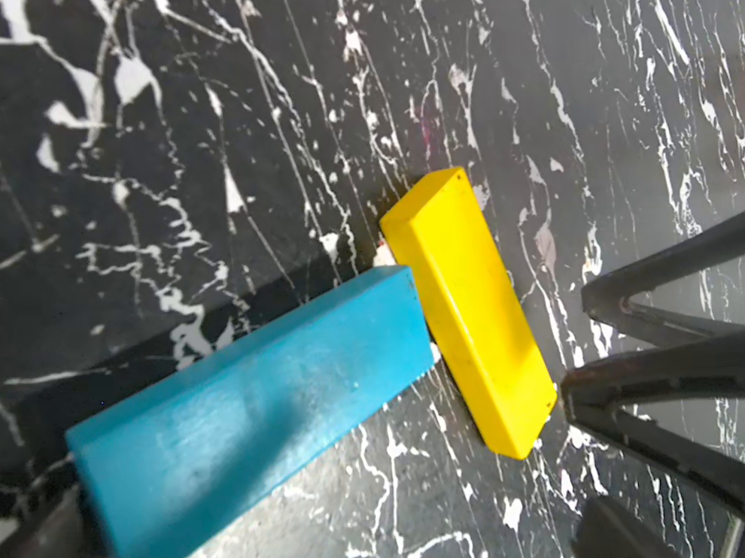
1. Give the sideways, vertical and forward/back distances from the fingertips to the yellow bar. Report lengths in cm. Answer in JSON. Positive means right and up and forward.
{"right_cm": 2.8, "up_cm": 2.4, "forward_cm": 6.7}
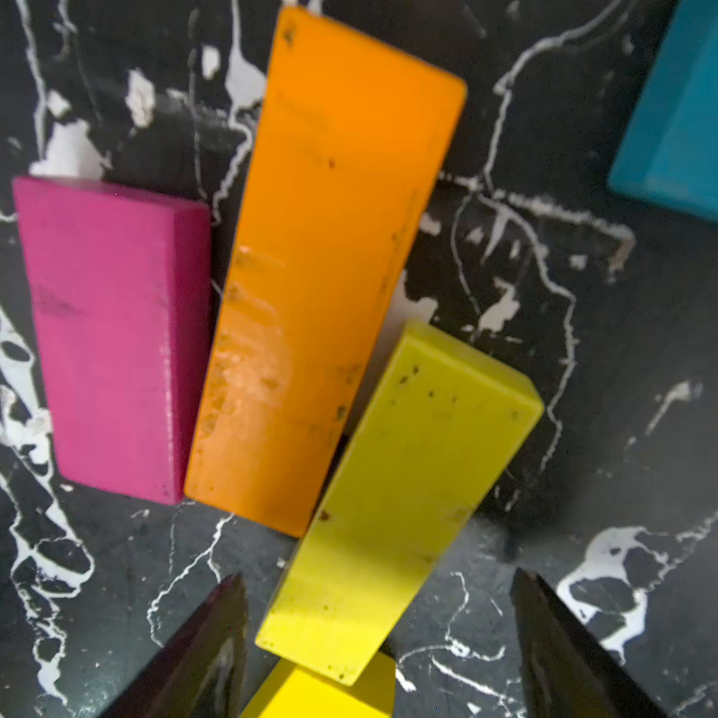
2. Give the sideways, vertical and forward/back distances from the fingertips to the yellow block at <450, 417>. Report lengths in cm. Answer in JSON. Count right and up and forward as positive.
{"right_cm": 1.2, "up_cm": 4.6, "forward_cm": 0.1}
